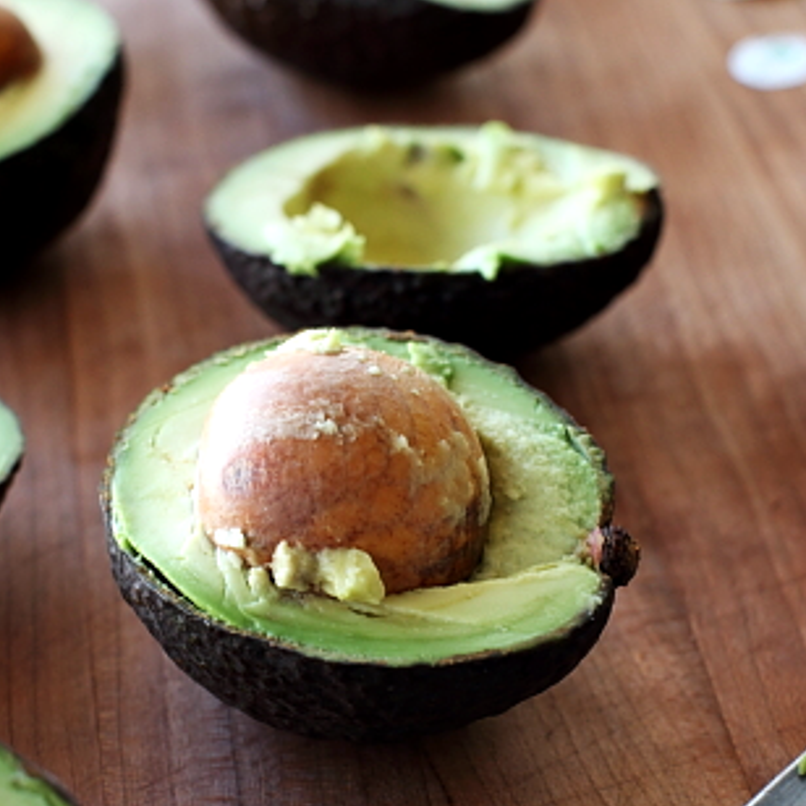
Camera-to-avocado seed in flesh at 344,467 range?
It's 39.9 cm away.
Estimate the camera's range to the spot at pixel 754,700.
Maybe 44.5 cm.
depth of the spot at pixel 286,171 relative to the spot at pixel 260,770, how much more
Approximately 7.9 cm.
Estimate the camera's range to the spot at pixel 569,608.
The camera is 39.5 cm from the spot at pixel 569,608.
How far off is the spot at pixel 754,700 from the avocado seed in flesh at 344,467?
It's about 9.9 cm.
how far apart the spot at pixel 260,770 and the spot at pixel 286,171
Just about 14.2 cm.
